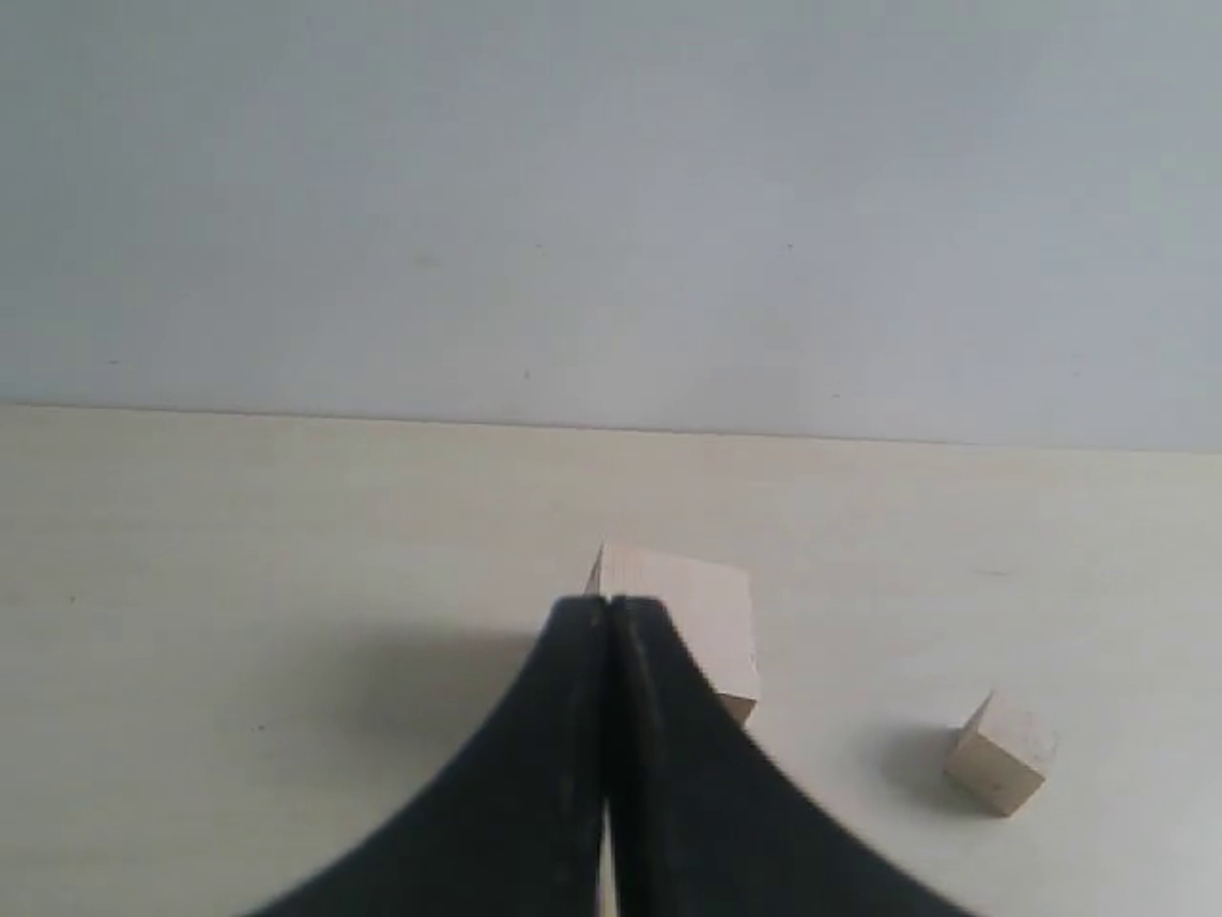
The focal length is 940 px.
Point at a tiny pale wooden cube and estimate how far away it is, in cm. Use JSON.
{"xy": [1003, 753], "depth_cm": 49.9}
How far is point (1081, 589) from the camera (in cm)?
68.4
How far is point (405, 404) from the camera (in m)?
0.63
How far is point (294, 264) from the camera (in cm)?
54.6
